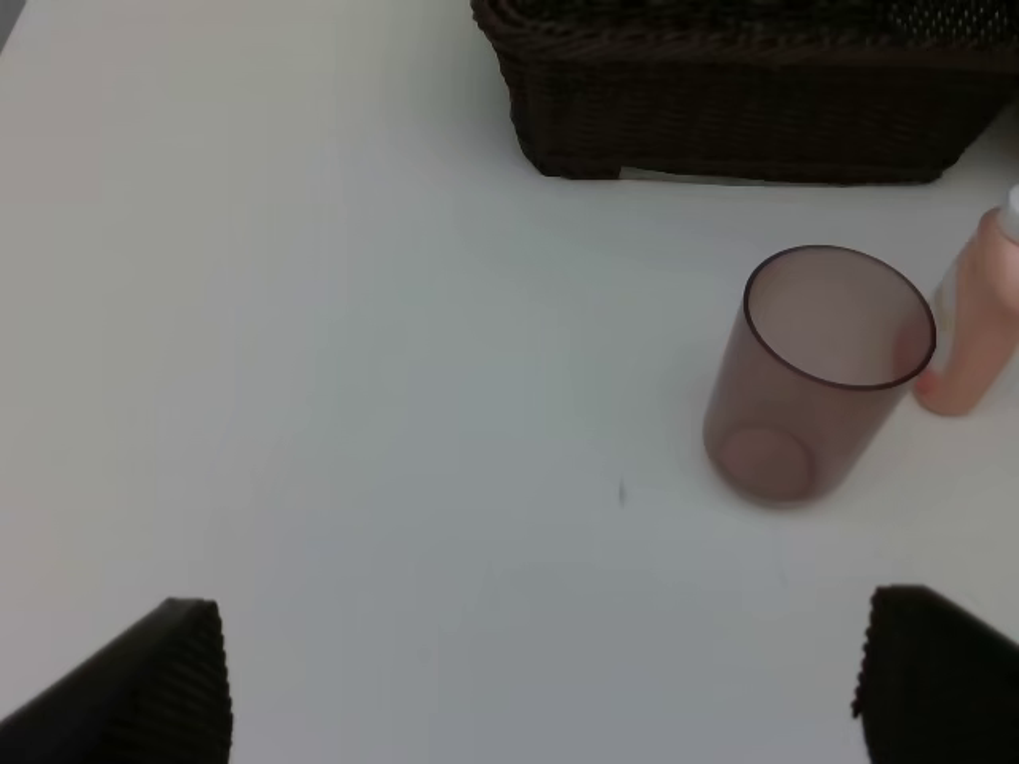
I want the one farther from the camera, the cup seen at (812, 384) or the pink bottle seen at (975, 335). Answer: the pink bottle
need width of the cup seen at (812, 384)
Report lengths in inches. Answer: approximately 2.7in
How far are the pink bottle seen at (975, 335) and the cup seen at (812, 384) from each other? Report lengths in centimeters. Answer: approximately 12.5cm
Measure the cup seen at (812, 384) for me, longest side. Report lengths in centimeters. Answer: approximately 11.4cm
